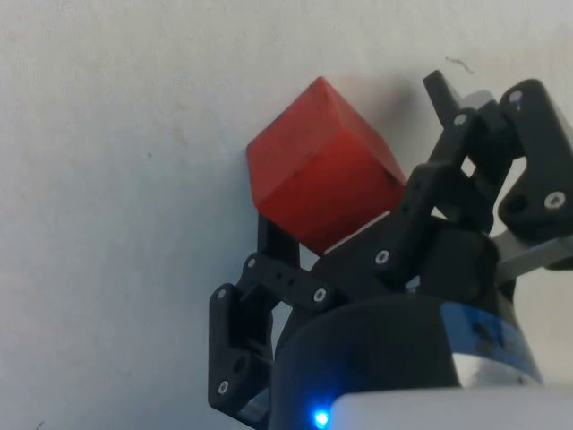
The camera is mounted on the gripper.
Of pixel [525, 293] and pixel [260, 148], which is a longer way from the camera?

pixel [525, 293]

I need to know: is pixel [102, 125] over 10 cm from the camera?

yes

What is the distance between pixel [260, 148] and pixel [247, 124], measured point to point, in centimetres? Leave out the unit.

1.5

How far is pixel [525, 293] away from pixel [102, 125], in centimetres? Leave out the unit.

26.5

